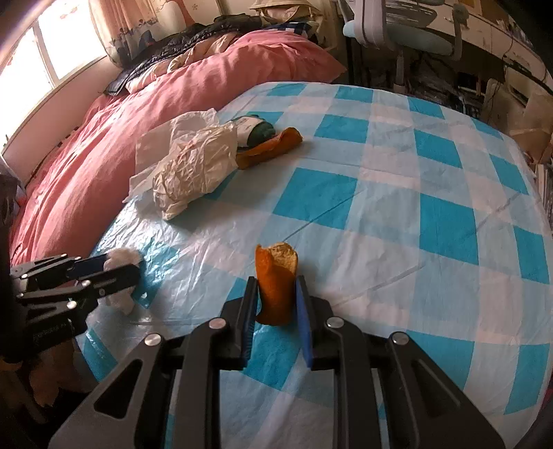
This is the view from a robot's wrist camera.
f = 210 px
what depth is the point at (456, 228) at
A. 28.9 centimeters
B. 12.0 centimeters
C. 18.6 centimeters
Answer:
B
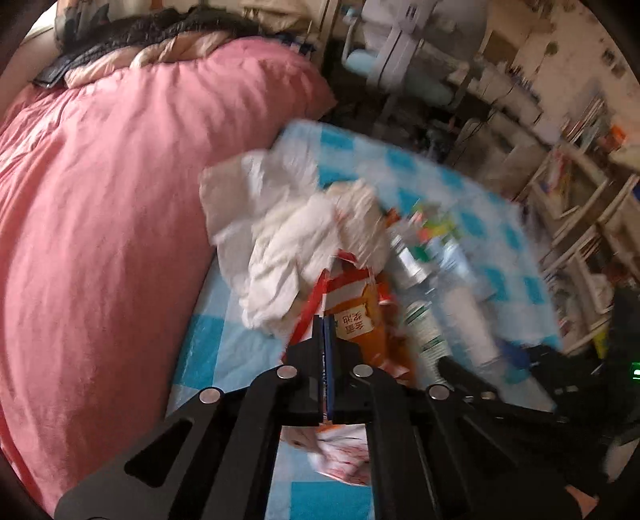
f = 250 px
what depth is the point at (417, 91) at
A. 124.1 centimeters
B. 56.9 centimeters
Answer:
B
